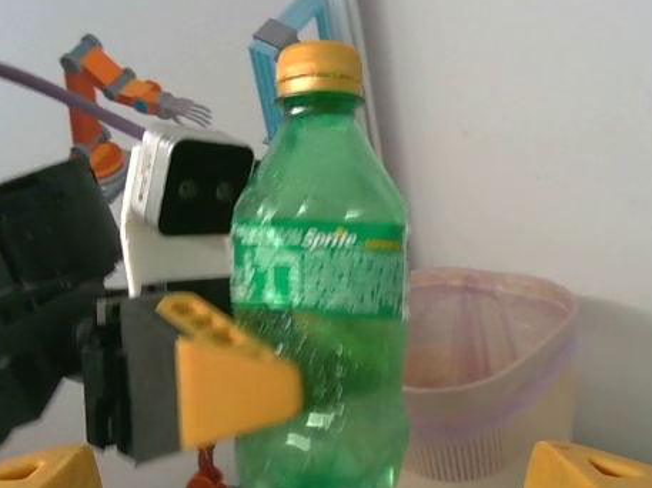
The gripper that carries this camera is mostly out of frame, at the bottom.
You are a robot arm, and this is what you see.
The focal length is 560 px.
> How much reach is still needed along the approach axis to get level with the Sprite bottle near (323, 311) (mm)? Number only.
84
